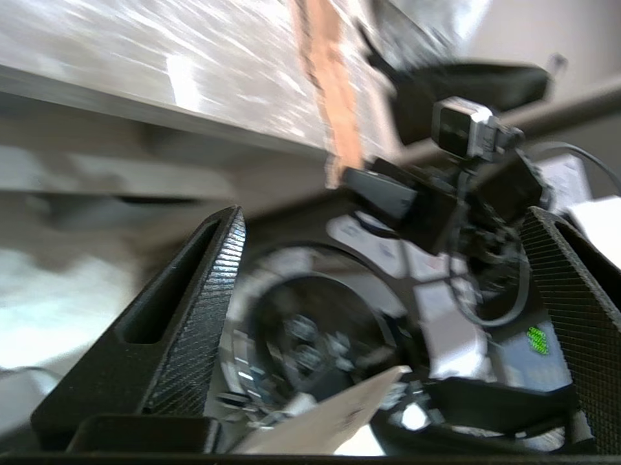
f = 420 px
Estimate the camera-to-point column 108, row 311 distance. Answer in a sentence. The depth of point column 108, row 311 is 50.0 inches.
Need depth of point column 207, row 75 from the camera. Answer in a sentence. Point column 207, row 75 has a depth from the camera of 20.0 inches.
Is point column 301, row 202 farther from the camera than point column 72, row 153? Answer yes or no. yes
